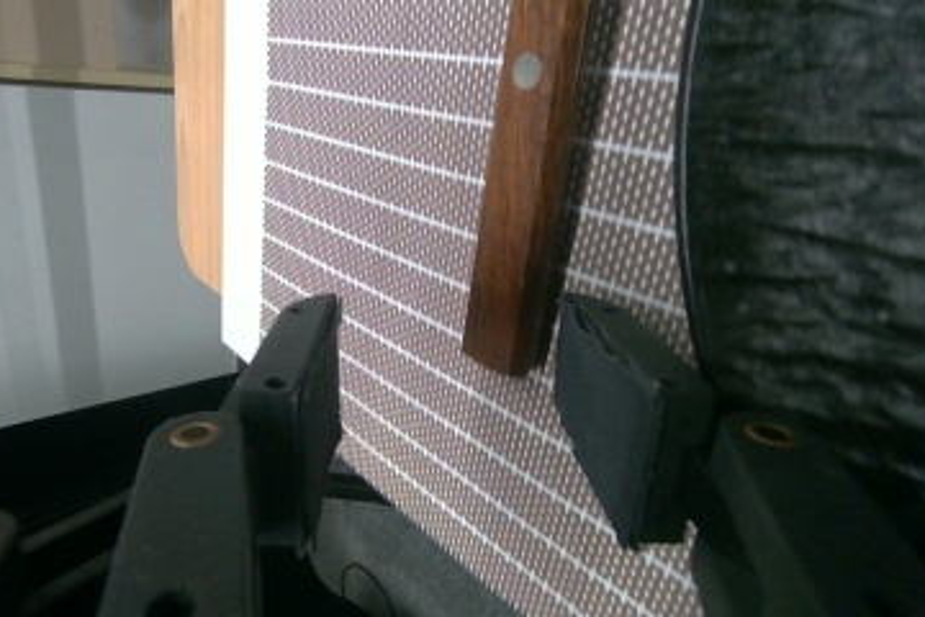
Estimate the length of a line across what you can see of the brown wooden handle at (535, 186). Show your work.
True span ~ 1.6 cm
Endpoints: (485, 179), (564, 190)
Span in pixels = sqrt((564 - 485)**2 + (190 - 179)**2) = 80 px
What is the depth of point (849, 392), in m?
0.067
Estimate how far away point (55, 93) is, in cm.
101.5
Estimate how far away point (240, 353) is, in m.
0.234
